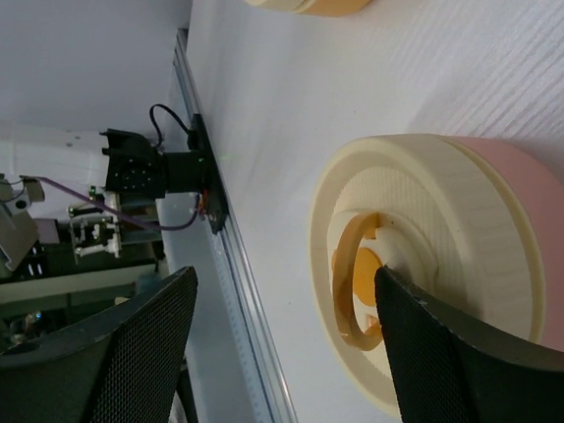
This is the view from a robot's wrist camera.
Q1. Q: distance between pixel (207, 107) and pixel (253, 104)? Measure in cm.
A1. 19.3 cm.

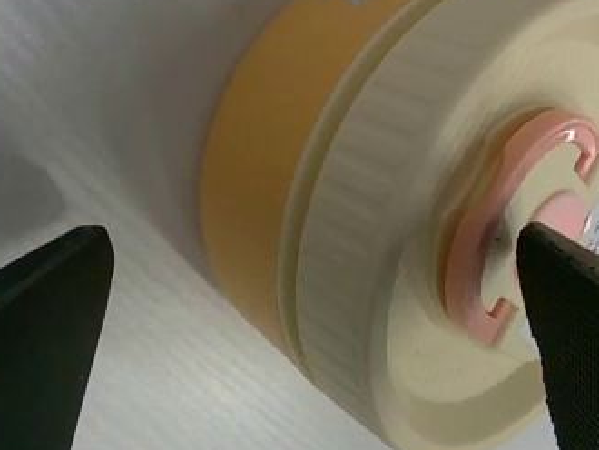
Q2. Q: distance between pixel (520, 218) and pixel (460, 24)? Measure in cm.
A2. 4.3 cm.

